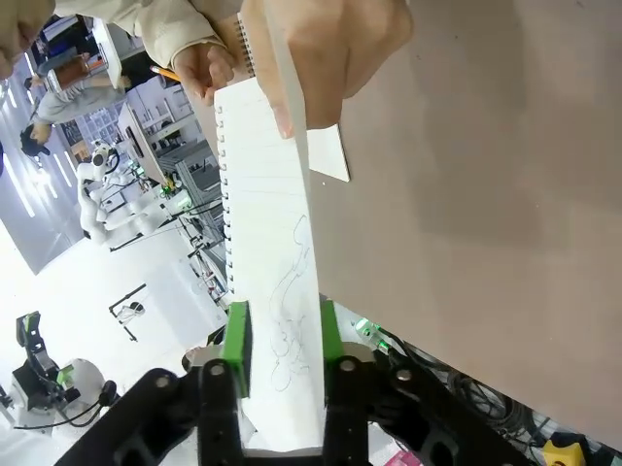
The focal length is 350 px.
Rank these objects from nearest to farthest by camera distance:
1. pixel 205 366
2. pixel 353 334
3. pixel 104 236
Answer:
pixel 205 366 < pixel 353 334 < pixel 104 236

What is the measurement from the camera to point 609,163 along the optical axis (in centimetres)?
14.7

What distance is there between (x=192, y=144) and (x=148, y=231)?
2.163ft

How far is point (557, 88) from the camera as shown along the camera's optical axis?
6.04 inches

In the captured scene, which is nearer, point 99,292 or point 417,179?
point 417,179

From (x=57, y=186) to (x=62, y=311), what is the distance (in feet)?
5.12

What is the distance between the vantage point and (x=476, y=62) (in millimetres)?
188

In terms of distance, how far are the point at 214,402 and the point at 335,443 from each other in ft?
0.11

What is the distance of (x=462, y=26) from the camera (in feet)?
0.59

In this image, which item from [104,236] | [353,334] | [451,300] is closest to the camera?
[451,300]

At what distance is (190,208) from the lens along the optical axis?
2.21 metres

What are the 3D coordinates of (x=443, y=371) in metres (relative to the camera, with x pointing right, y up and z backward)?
(0.291, -0.285, -0.708)

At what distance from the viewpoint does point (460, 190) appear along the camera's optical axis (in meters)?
0.27

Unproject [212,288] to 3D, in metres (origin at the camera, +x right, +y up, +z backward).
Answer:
(-0.733, -0.346, -2.535)

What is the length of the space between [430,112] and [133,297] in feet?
8.88

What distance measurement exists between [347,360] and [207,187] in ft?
7.20

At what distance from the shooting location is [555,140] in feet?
0.57

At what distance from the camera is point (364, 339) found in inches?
31.07

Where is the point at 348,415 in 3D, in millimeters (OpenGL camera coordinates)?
(10, -46, -86)

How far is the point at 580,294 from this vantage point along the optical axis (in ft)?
0.68

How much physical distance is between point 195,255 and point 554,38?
8.811 feet

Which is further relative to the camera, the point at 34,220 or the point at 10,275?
the point at 34,220

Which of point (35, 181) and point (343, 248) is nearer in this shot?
point (343, 248)
